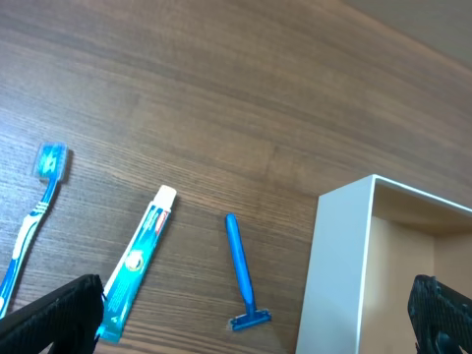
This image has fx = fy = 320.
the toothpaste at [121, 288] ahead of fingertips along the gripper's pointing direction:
13.9cm
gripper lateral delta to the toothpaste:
left 12.1cm
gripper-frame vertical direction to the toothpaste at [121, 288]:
down
